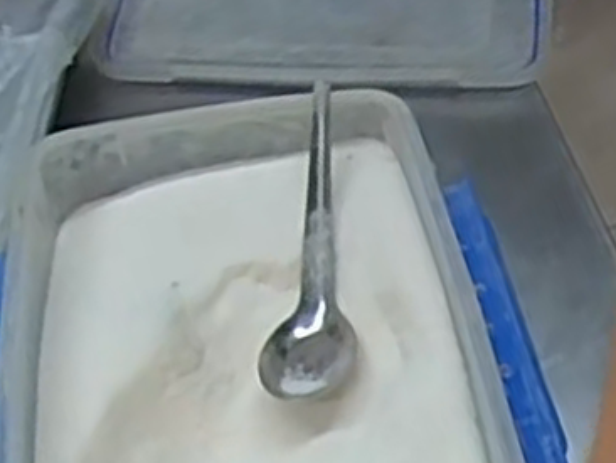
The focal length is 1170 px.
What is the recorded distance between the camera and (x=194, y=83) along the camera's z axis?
793 millimetres

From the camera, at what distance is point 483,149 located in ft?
2.414

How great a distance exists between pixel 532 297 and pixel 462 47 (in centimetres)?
22.3

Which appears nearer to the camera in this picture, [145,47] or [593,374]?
[593,374]

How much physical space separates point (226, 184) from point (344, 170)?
0.068 meters

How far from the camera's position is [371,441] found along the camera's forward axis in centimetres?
52.3

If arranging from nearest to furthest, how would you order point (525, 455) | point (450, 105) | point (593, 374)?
point (525, 455) < point (593, 374) < point (450, 105)

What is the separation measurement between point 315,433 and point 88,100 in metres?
0.326

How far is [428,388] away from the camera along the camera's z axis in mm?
531

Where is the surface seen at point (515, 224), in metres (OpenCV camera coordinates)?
(0.123, -0.004, 0.685)

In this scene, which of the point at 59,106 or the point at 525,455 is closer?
the point at 525,455

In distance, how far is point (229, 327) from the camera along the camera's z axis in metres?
0.578

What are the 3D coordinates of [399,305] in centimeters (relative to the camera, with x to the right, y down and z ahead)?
(4.4, 3.5, 56.1)

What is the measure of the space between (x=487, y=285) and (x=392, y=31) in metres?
0.308

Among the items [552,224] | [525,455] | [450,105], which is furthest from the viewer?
[450,105]

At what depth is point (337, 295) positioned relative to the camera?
0.575m

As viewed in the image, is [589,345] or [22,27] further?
[22,27]

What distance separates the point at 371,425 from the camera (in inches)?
20.85

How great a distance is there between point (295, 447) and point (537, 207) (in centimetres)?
24.2

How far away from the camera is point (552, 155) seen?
73.0 cm

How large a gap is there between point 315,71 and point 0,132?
20.7 cm

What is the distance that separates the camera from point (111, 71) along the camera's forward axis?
0.800 meters

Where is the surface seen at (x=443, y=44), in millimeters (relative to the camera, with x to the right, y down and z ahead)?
(93, -128, 792)
